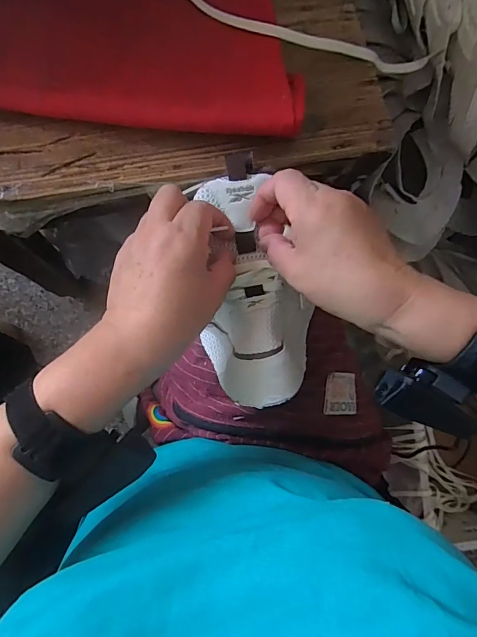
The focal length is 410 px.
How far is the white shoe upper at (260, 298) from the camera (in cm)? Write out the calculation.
Opposite edges: (248, 151), (260, 410)
True size: about 22.1 cm
Apparent size = sqrt((260 - 248)^2 + (410 - 151)^2) = 259 px
Depth = focal length * true size / apparent size = 410 * 22.1 / 259 = 35.0 cm
